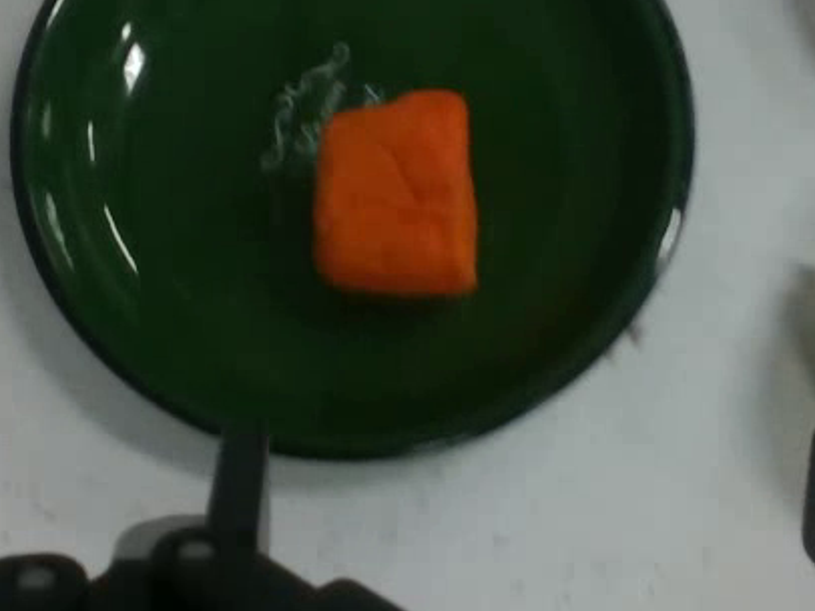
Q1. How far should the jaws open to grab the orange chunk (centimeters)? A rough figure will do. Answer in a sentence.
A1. The orange chunk measures 5cm across.

